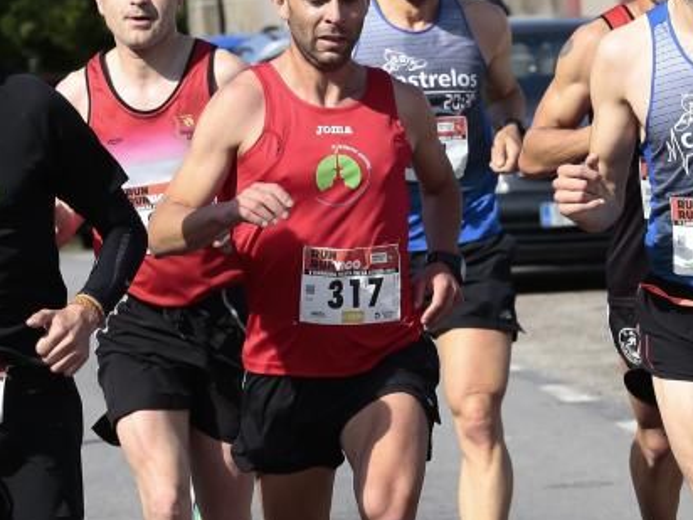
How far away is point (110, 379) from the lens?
8319mm

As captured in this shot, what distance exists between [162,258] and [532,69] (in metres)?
15.0

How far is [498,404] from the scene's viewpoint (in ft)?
30.1

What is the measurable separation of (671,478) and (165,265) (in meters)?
1.58

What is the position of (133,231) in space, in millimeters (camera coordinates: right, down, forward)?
(-459, -61, 6868)

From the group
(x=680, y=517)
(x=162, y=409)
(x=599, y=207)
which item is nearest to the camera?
(x=599, y=207)

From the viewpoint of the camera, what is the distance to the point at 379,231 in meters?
7.22

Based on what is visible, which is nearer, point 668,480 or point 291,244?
point 291,244

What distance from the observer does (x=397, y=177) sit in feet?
23.8

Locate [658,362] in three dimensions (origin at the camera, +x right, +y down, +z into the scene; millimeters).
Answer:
(691, 227, 7000)

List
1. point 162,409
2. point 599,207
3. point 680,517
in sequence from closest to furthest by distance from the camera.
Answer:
point 599,207
point 162,409
point 680,517

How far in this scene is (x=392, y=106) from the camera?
7.30 metres

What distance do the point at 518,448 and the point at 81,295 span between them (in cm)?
785

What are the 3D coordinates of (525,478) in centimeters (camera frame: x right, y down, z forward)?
(75, 92, 1331)

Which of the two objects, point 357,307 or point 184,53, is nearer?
point 357,307

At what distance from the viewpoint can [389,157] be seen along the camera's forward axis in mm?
7232

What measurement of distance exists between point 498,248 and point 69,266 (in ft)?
67.8

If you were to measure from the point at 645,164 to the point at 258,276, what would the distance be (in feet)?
3.12

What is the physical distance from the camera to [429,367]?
7431mm

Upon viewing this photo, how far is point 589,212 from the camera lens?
680 centimetres

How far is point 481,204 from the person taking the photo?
30.6ft

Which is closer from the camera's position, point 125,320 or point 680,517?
point 125,320

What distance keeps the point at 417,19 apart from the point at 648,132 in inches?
92.6
